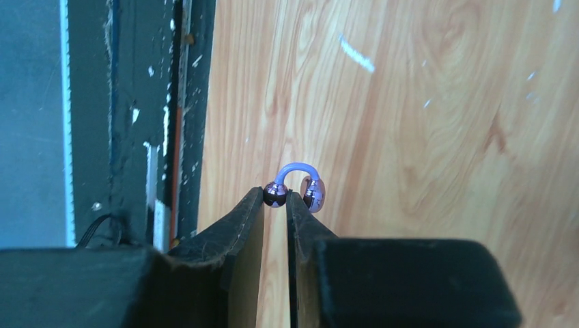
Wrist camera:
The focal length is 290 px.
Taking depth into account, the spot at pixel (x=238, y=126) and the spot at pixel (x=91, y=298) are 206 mm apart.
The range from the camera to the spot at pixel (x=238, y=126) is 231 mm.
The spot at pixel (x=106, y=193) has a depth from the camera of 286 mm.
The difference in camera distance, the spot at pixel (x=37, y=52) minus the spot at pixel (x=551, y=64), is 131 mm.
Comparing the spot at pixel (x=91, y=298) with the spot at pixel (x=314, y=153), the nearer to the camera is the spot at pixel (x=91, y=298).
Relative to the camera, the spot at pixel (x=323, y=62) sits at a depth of 201 mm.
